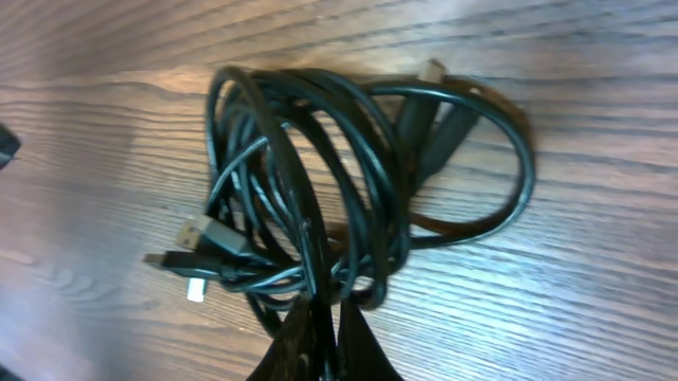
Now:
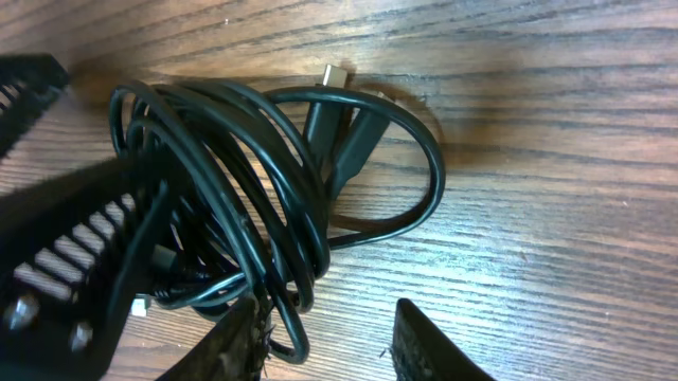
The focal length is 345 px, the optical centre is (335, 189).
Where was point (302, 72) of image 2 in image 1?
[394, 71]
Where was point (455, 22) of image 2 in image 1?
[573, 23]
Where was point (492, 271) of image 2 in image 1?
[582, 289]
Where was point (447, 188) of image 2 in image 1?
[541, 197]
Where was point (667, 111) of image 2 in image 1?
out of view
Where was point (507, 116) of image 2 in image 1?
[623, 126]
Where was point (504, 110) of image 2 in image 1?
[620, 119]
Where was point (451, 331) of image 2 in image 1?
[528, 346]
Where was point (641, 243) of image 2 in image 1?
out of view
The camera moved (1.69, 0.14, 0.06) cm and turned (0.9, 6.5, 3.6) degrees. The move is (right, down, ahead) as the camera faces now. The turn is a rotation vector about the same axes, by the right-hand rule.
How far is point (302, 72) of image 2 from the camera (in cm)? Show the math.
In image 1: (394, 71)
Lens distortion: small
Corrected for the turn = (394, 71) rotated by (-0.9, -6.5, -3.6) degrees = (347, 76)
Disparity in x = 347 - 302 = 45 px
Pixels from centre = 347 - 335 = 12 px
Depth = (focal length · move right - pixels from centre · move ahead) / disparity = (345 · 1.69 - 12 · 0.06) / 45 = (583.05 - 0.72) / 45 = 582.33 / 45 = 12.9 cm
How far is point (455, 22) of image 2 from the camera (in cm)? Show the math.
In image 1: (573, 23)
Lens distortion: small
Corrected for the turn = (573, 23) rotated by (-0.9, -6.5, -3.6) degrees = (508, 28)
Disparity in x = 508 - 455 = 53 px
Pixels from centre = 508 - 335 = 173 px
Depth = (focal length · move right - pixels from centre · move ahead) / disparity = (345 · 1.69 - 173 · 0.06) / 53 = (583.05 - 10.38) / 53 = 572.67 / 53 = 10.8 cm
